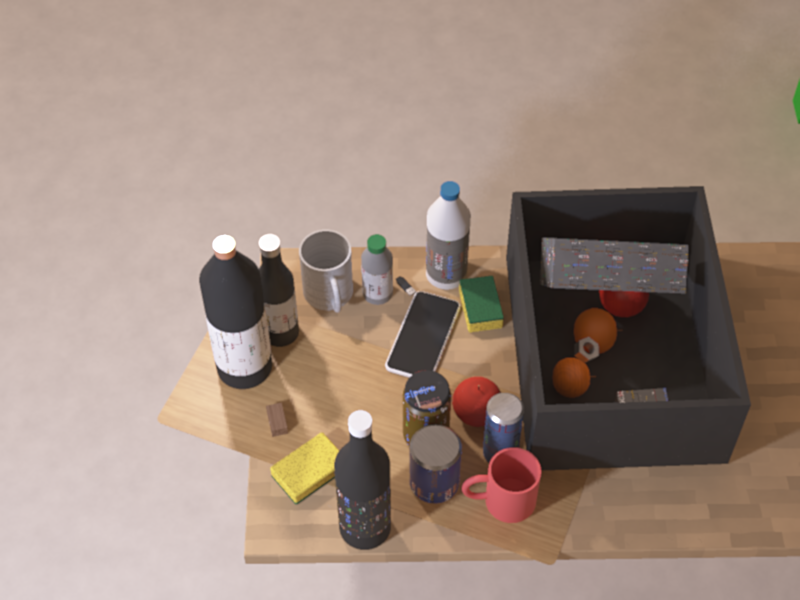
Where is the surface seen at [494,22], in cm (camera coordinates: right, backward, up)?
(24.7, -368.0, 72.6)

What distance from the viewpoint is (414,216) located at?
330.2cm

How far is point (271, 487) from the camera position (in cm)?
208.4

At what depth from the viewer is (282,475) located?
206.4 cm

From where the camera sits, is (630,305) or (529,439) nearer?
(529,439)

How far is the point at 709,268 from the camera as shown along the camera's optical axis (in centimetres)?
213.4

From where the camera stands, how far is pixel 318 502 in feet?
6.79

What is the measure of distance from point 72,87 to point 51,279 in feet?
1.97

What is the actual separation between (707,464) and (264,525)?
665 mm

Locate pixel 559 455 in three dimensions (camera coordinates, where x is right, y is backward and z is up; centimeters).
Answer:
(23.4, -206.3, -22.8)

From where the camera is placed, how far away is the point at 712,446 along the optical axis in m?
2.06

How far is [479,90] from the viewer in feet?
11.61

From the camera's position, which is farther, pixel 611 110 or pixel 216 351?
pixel 611 110

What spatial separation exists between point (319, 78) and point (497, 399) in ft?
5.69

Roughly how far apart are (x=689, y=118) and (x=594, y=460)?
1.62m

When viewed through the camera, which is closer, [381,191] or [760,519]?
[760,519]

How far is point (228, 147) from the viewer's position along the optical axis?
11.246ft
